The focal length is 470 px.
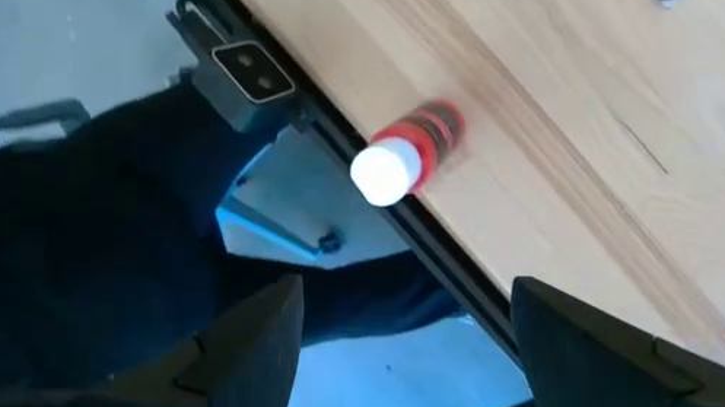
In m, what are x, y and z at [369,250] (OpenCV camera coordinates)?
(0.021, 0.133, 1.352)

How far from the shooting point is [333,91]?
31.3 centimetres

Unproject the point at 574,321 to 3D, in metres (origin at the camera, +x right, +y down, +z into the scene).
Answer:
(0.036, 0.020, 0.079)

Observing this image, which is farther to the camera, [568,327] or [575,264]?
[575,264]

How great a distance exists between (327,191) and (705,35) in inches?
45.23

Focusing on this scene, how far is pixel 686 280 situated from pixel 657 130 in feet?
0.294

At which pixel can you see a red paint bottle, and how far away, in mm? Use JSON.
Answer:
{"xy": [400, 153], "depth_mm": 205}

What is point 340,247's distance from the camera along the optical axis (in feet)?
4.563

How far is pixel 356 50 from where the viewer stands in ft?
0.972

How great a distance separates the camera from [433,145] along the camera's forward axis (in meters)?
0.227

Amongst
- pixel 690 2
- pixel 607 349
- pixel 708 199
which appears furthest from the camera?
pixel 708 199

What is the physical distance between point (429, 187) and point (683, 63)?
5.91 inches

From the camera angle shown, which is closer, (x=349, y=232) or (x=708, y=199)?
(x=708, y=199)

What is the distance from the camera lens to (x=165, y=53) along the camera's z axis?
1413 millimetres

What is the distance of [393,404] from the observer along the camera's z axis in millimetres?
1519

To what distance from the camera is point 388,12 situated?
0.917ft

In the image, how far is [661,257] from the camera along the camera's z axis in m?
0.265

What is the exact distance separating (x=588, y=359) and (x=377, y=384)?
5.058ft
